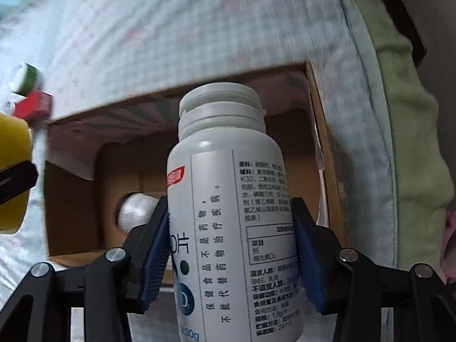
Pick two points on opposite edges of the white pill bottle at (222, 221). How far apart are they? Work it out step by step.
Physical size ≈ 4.4 cm
Edge pixels: (169, 226), (292, 215)
Size in pixels = √((292 − 169)² + (226 − 215)²) = 123 px
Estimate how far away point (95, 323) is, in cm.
4.5
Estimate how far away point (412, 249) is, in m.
0.221
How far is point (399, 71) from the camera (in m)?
0.274
